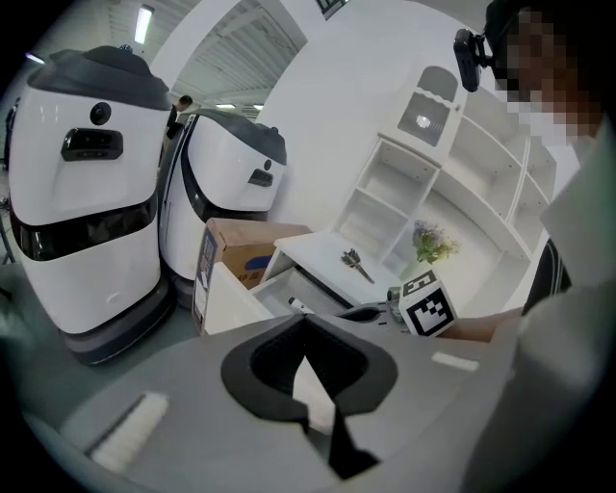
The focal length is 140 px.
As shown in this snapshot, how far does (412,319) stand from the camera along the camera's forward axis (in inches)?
5.60

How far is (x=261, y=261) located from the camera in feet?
1.739

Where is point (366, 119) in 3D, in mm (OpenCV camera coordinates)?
(385, -793, 718)

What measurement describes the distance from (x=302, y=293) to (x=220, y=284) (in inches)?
13.42

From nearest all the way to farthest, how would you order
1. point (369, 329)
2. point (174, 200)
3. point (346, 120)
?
point (369, 329) → point (174, 200) → point (346, 120)

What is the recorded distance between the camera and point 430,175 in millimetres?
485

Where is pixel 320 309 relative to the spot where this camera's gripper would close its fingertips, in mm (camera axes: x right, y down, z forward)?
(45, 174, 366)

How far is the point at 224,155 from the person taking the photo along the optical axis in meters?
0.473

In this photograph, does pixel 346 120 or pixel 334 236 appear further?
pixel 346 120

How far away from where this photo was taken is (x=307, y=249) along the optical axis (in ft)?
1.304

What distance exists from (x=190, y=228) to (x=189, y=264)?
7.71 inches

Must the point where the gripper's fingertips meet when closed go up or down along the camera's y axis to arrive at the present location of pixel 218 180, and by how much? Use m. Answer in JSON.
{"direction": "up", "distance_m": 0.309}

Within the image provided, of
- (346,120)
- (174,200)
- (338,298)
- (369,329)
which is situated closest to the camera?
(369,329)

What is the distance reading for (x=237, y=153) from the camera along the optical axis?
0.491 m

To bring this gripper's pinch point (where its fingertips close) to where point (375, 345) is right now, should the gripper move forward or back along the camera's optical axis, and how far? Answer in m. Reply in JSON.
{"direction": "back", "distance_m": 0.050}

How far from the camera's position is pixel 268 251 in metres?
0.524

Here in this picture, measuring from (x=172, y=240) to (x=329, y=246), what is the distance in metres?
0.738

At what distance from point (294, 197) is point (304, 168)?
217 millimetres

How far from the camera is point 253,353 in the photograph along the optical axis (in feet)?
0.182

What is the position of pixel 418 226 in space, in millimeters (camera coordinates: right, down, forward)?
(507, -78, 557)

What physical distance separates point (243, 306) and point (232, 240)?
268mm

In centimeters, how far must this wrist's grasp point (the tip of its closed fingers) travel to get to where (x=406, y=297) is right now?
13.8

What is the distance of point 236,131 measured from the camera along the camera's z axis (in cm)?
44.9

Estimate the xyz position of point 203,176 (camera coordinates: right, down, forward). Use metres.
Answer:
(-0.410, -0.271, 0.482)

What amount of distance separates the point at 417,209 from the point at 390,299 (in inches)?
18.99

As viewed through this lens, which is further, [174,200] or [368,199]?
[368,199]
